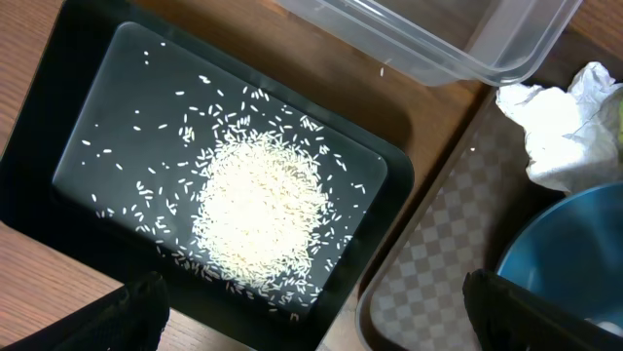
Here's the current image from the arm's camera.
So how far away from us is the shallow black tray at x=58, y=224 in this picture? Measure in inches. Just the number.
10.0

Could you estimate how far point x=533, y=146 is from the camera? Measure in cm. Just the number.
25.5

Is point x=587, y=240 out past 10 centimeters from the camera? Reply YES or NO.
YES

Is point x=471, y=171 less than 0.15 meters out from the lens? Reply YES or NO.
NO

